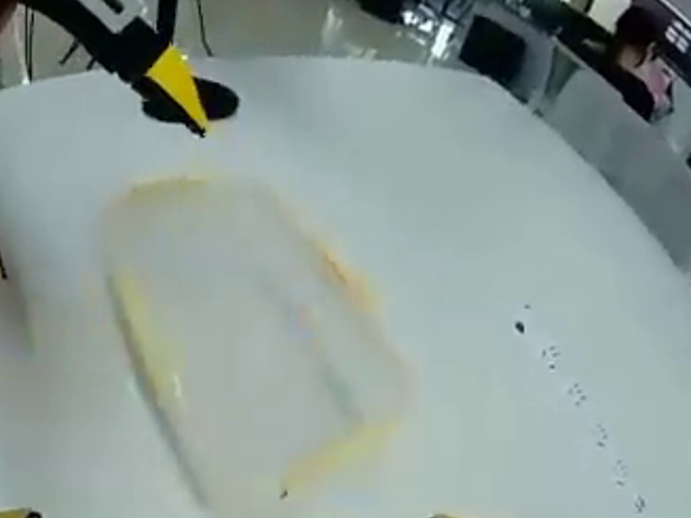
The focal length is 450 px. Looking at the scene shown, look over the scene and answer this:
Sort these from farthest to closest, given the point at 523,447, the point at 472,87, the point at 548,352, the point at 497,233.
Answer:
the point at 472,87, the point at 497,233, the point at 548,352, the point at 523,447

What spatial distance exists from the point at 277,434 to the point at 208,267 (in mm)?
129

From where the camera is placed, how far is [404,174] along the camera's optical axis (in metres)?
0.479

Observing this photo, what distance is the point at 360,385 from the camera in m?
0.281

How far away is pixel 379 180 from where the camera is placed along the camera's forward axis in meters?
0.452

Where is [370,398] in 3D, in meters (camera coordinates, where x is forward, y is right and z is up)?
(0.278, 0.019, -0.088)

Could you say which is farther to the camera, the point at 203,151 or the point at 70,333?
the point at 203,151

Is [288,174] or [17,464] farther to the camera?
[288,174]

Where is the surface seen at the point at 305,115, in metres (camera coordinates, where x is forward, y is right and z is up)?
(0.502, -0.040, 0.168)

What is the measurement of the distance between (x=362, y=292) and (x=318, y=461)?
0.138 meters

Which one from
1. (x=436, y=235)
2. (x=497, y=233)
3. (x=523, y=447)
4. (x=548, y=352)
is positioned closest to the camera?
(x=523, y=447)

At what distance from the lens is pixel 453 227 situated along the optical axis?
1.456ft

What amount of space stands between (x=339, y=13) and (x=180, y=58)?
3.864m

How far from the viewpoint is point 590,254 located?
538mm

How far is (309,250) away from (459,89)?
595mm

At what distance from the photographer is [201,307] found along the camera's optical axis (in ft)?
0.911

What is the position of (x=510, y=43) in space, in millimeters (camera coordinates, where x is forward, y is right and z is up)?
(3154, 1434, 1719)

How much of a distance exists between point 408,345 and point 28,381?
0.255 metres

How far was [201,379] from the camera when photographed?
244 mm

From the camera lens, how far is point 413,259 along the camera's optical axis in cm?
38.6

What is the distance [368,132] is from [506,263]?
8.62 inches

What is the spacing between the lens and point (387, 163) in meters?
0.483

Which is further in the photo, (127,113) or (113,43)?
(127,113)
